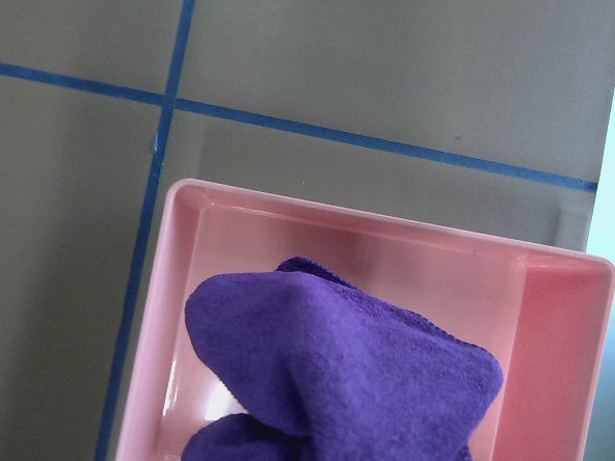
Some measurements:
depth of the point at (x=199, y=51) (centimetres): 42.2
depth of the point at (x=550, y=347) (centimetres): 39.7
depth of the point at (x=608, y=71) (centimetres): 45.7
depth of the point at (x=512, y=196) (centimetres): 44.7
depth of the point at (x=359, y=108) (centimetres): 43.5
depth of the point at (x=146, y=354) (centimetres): 32.6
